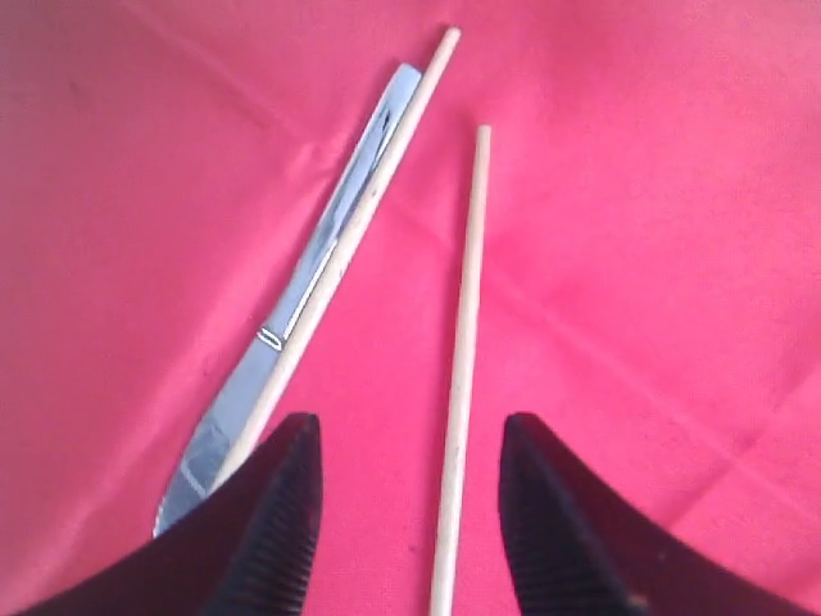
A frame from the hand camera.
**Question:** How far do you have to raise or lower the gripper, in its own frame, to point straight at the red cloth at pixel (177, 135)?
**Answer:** up 4.1 centimetres

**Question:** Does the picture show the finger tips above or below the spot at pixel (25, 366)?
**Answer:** below

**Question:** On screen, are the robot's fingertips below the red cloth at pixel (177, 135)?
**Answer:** yes

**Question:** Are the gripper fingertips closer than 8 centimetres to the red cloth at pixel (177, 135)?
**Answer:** no

